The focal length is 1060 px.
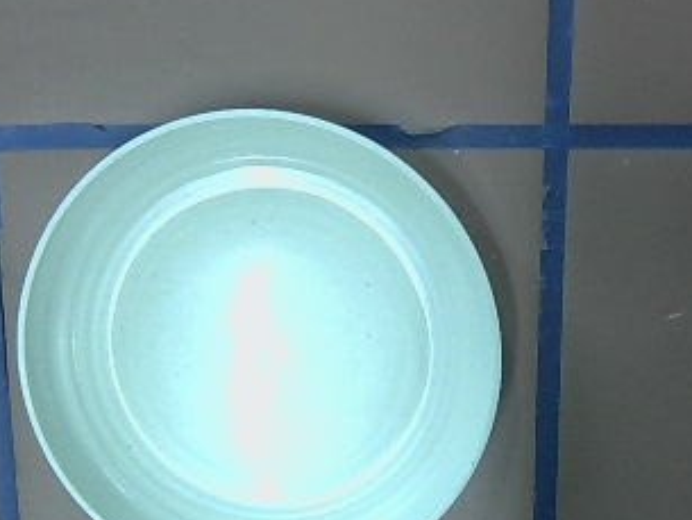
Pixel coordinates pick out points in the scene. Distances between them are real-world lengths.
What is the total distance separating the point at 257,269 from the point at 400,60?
102mm

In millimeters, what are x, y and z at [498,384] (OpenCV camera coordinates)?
(61, 50, 423)

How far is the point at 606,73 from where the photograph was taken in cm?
42.1

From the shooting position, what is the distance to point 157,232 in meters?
0.442

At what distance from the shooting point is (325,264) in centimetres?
43.8

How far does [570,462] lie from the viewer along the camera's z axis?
0.440 meters

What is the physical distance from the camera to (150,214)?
1.442ft

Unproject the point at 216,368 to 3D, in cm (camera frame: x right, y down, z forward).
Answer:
(-5.4, 4.6, 44.8)

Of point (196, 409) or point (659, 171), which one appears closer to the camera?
point (659, 171)

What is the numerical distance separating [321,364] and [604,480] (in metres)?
0.130

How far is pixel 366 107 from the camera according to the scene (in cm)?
43.5

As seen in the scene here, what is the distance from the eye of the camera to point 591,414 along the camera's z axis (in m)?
0.437

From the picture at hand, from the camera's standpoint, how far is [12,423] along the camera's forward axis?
1.537ft

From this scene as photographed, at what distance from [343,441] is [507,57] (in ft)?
0.559

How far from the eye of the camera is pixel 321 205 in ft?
1.427

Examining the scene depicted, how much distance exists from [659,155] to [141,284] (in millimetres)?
217

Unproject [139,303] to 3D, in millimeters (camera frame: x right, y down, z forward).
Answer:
(-85, 18, 447)

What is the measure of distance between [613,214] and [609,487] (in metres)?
0.115
